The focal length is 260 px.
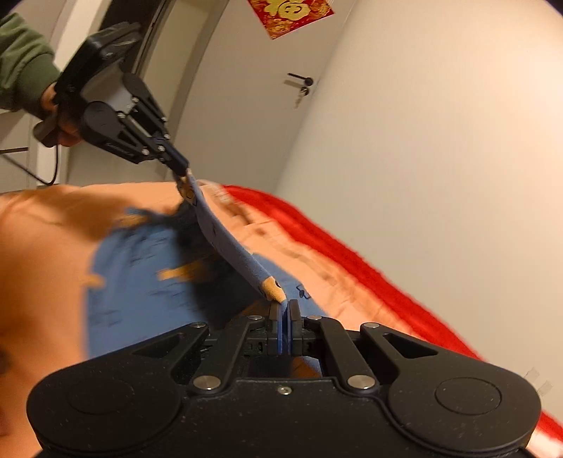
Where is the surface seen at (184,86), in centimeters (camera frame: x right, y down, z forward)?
(-67.2, -107.8, 146.5)

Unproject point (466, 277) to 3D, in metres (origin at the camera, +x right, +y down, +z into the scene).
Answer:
(0.892, 0.162, 1.032)

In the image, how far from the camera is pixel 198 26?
132.0 centimetres

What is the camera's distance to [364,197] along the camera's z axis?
1.32m

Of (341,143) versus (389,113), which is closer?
(389,113)

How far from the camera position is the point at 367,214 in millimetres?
1326

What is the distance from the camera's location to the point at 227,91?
1.40 meters

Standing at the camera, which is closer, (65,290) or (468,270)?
(65,290)

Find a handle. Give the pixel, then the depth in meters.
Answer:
[309, 81], 1.309 meters

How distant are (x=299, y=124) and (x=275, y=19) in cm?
72.0

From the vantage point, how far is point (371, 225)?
1325 millimetres

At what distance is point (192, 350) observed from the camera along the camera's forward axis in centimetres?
7.3

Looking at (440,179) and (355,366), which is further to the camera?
(440,179)

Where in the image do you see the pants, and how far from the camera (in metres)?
(141, 267), 0.276 metres

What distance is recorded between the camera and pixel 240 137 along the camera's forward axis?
4.958ft

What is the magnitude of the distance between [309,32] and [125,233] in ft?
5.03

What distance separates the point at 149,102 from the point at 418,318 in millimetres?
539

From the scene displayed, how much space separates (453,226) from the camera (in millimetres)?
1048

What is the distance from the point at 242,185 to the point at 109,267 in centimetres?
145.8

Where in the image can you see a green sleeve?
(21, 60)
